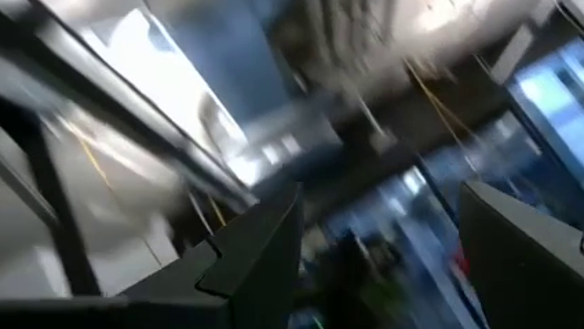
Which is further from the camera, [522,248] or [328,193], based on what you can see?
[328,193]

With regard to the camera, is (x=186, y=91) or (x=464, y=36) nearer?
(x=186, y=91)

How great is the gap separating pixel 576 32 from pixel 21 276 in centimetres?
526.3

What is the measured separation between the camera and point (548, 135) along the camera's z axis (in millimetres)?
4128

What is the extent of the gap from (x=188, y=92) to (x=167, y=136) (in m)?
0.483

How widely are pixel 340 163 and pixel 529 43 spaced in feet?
7.408

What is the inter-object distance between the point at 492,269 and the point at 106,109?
1.950 metres

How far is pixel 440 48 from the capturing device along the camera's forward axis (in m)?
4.014

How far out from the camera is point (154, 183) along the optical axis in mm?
4164

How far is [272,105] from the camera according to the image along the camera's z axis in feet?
10.598

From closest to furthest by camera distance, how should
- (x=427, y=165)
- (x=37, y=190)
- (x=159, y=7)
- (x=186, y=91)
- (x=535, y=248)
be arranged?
(x=535, y=248) → (x=37, y=190) → (x=159, y=7) → (x=186, y=91) → (x=427, y=165)

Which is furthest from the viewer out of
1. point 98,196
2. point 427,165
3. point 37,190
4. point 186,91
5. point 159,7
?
point 427,165

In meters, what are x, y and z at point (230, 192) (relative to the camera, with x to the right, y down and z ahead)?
(-0.446, 0.198, 3.472)

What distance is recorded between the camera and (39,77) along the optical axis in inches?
62.10

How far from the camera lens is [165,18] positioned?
7.033ft

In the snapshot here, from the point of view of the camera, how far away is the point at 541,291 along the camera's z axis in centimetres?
7.3

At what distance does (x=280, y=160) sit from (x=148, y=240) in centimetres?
137.0

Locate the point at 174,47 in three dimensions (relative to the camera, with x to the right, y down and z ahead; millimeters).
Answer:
(-591, -598, 2326)

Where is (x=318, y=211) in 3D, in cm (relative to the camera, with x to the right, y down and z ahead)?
(28.3, 46.4, 459.5)

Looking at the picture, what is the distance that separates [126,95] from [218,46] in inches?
28.38

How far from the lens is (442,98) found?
4.540 metres

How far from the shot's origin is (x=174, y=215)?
14.765 ft

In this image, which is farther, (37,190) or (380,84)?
(380,84)
